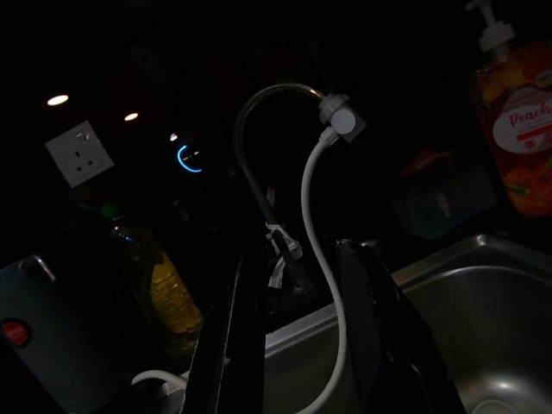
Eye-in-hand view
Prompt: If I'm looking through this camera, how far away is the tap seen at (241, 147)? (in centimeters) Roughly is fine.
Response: approx. 49 cm

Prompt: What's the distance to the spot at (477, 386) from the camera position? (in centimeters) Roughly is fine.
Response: approx. 46 cm

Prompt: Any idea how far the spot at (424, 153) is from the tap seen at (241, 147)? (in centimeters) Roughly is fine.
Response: approx. 27 cm

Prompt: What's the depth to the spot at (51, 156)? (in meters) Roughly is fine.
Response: approx. 0.55 m

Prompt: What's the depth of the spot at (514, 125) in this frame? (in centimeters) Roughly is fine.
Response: approx. 38 cm

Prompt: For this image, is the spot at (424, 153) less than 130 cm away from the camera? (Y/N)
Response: Y

